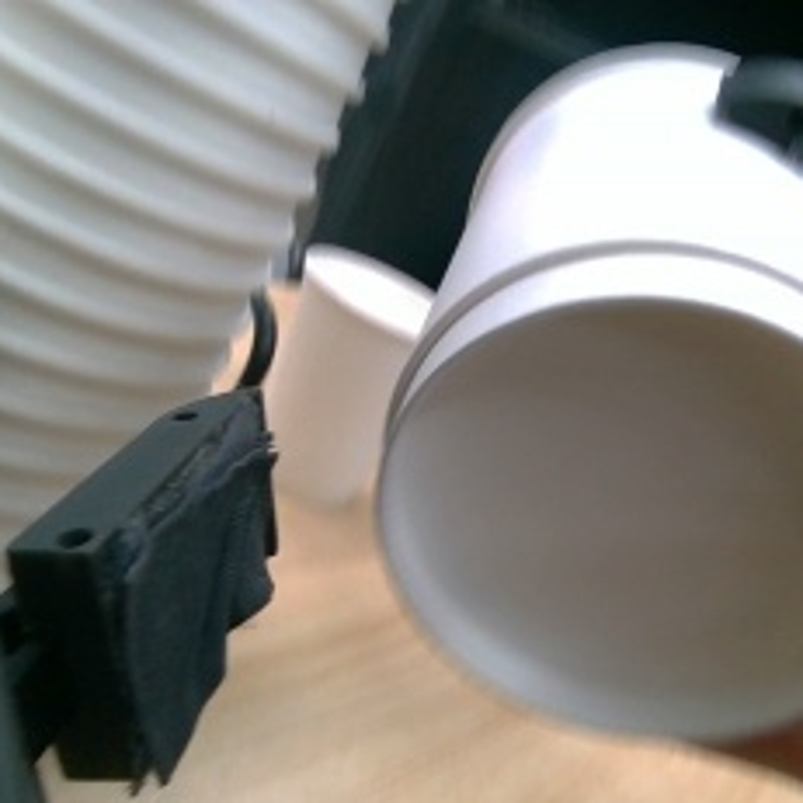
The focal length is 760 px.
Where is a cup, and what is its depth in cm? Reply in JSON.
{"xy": [349, 338], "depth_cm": 34.2}
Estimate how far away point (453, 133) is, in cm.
153.1
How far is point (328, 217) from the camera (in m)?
1.65
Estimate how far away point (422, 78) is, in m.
1.54
